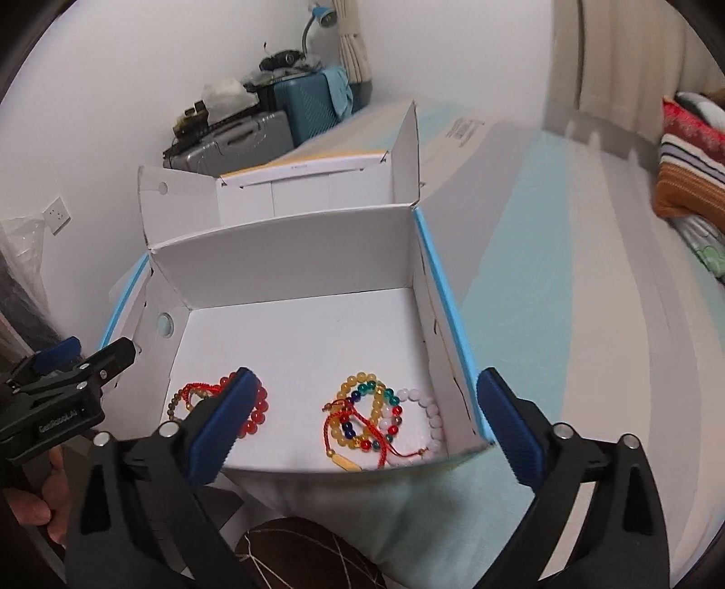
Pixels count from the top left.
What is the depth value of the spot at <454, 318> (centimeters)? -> 18.0 centimetres
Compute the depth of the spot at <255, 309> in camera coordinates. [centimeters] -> 35.4 centimetres
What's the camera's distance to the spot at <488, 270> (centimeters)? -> 37.2 centimetres
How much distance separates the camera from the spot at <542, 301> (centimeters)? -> 32.5 centimetres
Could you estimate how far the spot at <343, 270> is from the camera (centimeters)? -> 33.1 centimetres
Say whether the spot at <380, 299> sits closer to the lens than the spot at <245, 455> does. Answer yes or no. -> no
